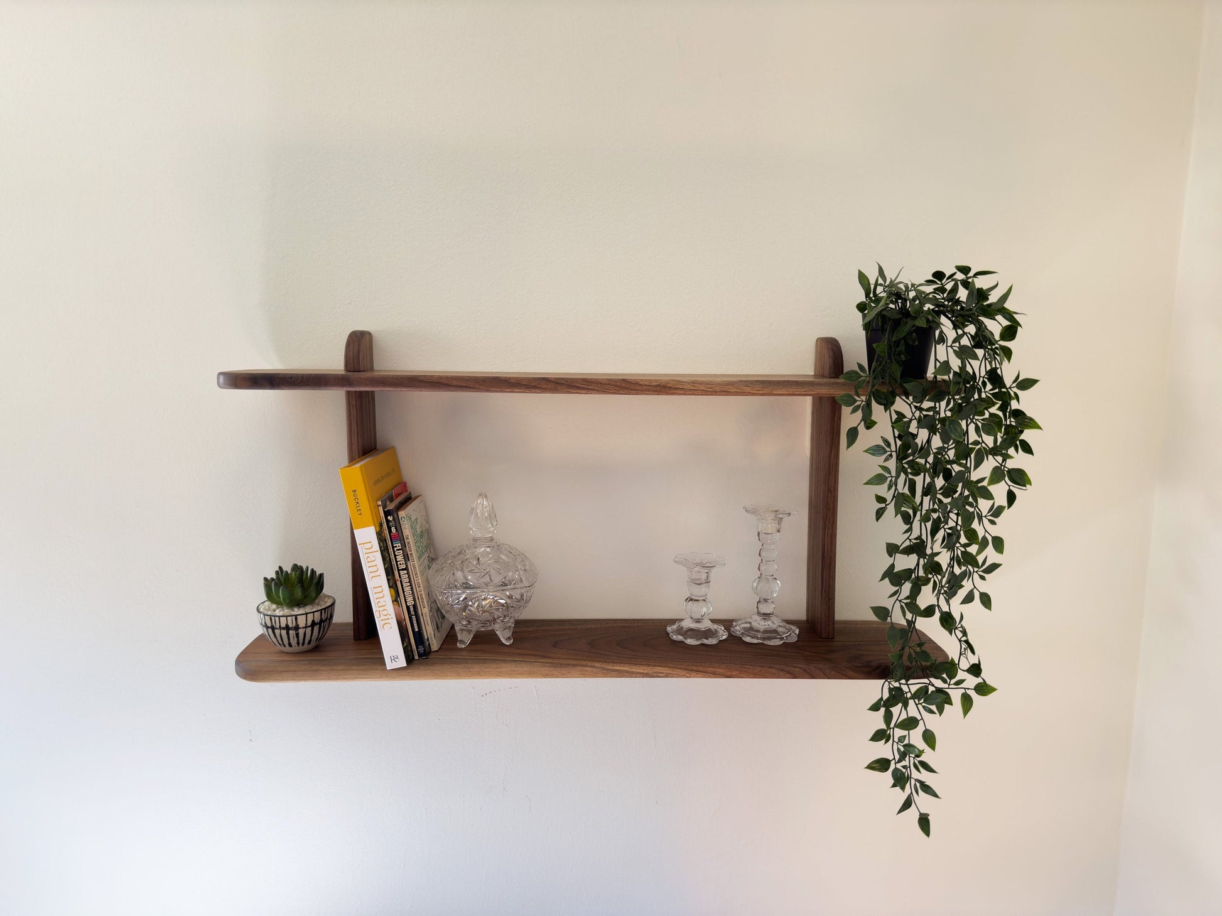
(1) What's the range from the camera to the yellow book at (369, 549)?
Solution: 38.1 inches.
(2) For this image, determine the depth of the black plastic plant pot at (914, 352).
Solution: 37.1 inches.
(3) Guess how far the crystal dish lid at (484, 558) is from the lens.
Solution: 40.0 inches.
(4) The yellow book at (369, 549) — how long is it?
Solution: 9.3 inches.
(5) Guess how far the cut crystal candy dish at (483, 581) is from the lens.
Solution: 39.7 inches.
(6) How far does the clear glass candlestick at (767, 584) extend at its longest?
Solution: 6.6 inches.
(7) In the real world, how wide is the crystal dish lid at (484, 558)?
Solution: 4.3 inches.
